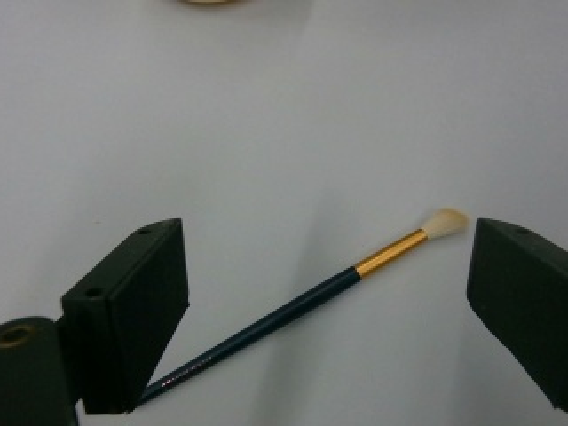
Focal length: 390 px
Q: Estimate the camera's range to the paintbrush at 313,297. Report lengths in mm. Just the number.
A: 167
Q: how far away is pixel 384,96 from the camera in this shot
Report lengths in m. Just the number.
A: 0.209
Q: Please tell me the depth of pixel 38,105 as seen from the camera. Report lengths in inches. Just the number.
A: 9.2
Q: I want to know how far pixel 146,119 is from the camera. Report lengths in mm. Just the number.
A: 220
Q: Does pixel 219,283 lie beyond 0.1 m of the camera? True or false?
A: True.
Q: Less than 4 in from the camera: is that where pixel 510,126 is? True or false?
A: False.
